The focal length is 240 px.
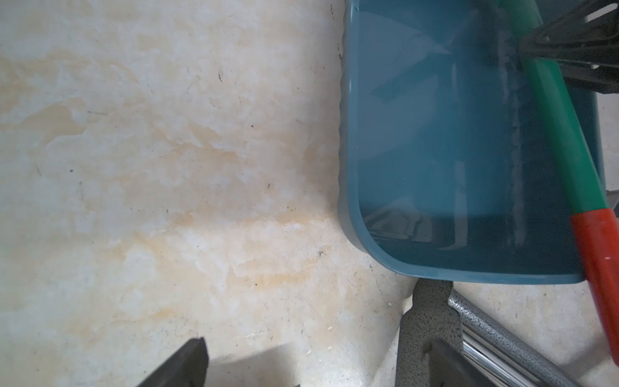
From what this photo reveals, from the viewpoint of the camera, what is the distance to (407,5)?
286 millimetres

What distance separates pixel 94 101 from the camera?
19.9 cm

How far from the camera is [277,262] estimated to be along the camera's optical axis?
0.207 m

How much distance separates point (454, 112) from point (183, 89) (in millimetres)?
279

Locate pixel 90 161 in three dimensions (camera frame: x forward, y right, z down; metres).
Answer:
(0.190, -0.173, -0.023)

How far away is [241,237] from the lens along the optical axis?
0.204m

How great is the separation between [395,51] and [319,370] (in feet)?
1.023

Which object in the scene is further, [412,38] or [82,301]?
[412,38]

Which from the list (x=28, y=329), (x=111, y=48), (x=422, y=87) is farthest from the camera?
(x=422, y=87)

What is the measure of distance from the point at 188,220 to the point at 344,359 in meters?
0.178

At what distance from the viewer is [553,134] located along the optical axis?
205 millimetres

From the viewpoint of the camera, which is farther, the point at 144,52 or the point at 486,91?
the point at 486,91

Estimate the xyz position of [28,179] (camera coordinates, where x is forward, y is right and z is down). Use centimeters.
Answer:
(17.9, -21.0, -1.0)

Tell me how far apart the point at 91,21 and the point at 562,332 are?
0.557 m

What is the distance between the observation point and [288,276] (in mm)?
207

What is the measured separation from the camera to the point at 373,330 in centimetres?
21.6

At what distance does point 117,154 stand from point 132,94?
0.164ft

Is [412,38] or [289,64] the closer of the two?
[289,64]

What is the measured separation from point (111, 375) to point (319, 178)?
219 millimetres

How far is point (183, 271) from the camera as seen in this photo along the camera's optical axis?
19.0cm

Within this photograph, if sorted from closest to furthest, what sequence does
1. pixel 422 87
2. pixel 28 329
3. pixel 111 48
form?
pixel 28 329 < pixel 111 48 < pixel 422 87

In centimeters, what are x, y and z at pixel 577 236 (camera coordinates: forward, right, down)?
(18.1, 20.7, 3.1)

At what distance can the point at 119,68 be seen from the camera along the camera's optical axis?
0.208m
